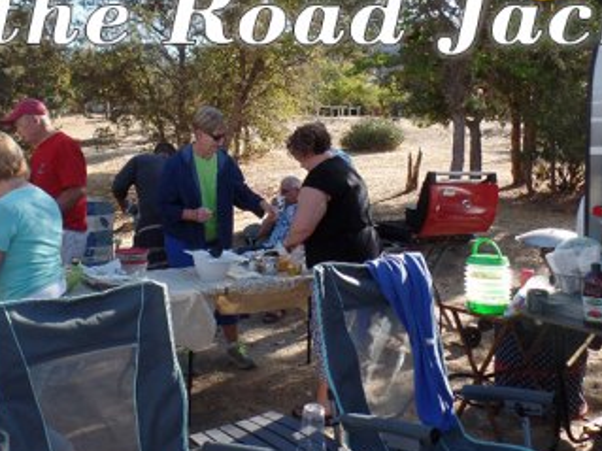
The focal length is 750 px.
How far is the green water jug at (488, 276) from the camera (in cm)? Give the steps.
Edge pixels: (488, 236), (488, 315)
Real size: about 39.1 cm
Size in the image = 315 - 236 = 79 px
Depth = focal length * real size / size in the image = 750 * 39.1 / 79 = 371.2 cm
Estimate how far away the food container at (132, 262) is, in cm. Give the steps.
Edge pixels: (116, 255), (147, 255)
Real size: about 14.7 cm
Size in the image = 147 - 116 = 31 px
Depth = focal length * real size / size in the image = 750 * 14.7 / 31 = 355.6 cm
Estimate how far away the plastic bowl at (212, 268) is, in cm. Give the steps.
Edge pixels: (193, 266), (230, 266)
Real size: about 17.4 cm
Size in the image = 230 - 193 = 37 px
Depth = focal length * real size / size in the image = 750 * 17.4 / 37 = 352.7 cm
